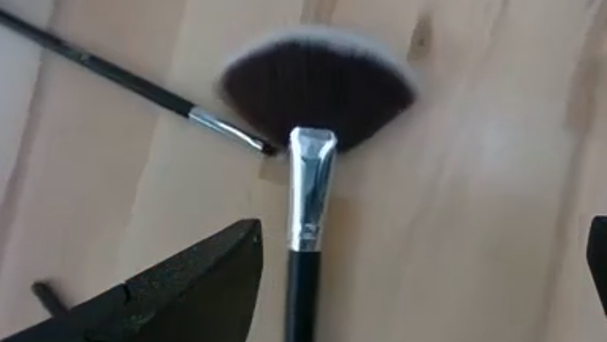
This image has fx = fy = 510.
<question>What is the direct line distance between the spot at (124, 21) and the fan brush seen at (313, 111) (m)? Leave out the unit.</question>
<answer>0.084</answer>
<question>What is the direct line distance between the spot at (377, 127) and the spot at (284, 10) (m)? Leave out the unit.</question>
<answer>0.059</answer>
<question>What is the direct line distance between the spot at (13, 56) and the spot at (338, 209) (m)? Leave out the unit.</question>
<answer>0.140</answer>
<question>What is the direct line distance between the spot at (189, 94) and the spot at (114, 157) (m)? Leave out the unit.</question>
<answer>0.038</answer>
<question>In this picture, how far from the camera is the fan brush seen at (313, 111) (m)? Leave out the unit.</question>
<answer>0.189</answer>
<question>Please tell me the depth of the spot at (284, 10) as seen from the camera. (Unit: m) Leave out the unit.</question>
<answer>0.200</answer>
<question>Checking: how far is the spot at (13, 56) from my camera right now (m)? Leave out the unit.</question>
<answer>0.215</answer>
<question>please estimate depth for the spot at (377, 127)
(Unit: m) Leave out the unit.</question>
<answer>0.190</answer>
